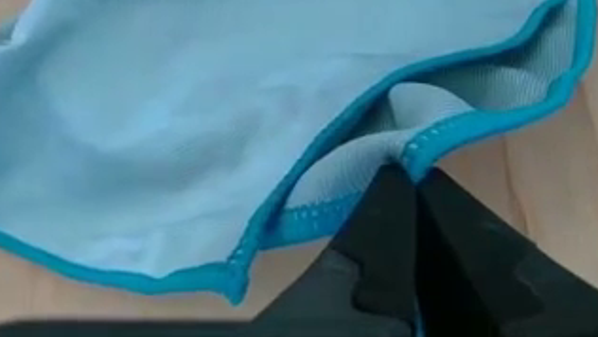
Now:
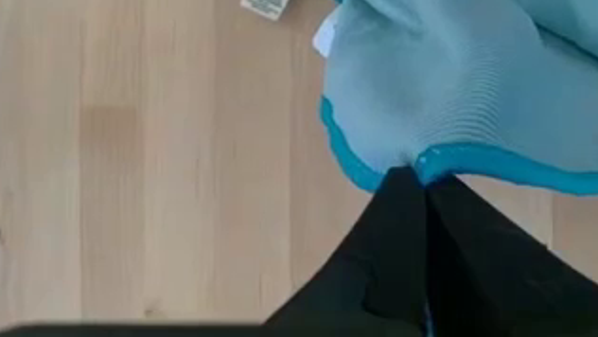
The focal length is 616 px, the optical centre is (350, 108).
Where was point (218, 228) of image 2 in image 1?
out of view
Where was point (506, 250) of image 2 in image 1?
on the gripper
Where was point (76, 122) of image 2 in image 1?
out of view
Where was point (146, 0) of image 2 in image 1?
out of view
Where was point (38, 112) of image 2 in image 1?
out of view
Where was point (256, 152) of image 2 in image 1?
out of view
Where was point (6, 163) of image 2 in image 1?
out of view
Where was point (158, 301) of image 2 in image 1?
out of view
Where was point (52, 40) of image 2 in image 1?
out of view
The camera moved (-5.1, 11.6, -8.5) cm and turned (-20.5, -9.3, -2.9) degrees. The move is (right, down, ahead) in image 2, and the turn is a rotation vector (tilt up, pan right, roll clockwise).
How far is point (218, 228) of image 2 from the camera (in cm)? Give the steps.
In image 1: out of view, so can't triangulate
Estimated depth ≈ 35.7 cm
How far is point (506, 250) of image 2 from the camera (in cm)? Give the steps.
In image 1: it moves with the camera, so can't triangulate
Estimated depth ≈ 7.5 cm
